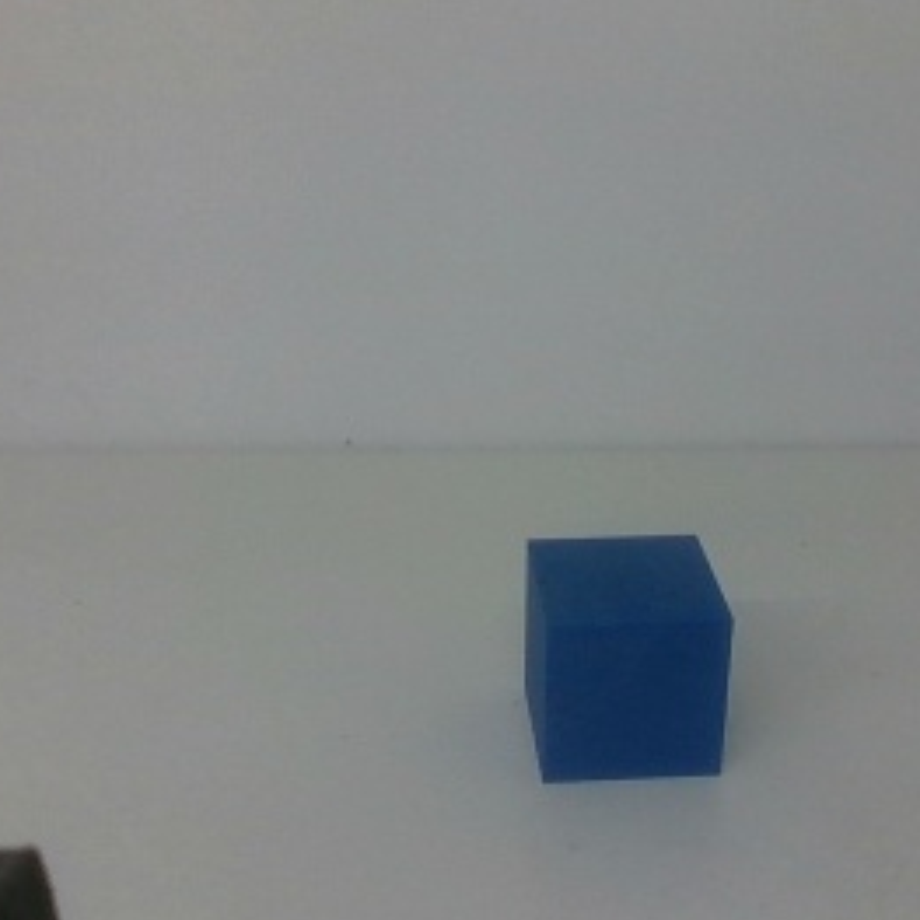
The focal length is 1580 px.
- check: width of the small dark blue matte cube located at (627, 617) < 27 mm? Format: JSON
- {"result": false}
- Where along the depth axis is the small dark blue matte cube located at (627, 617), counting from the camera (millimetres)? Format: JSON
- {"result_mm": 412}
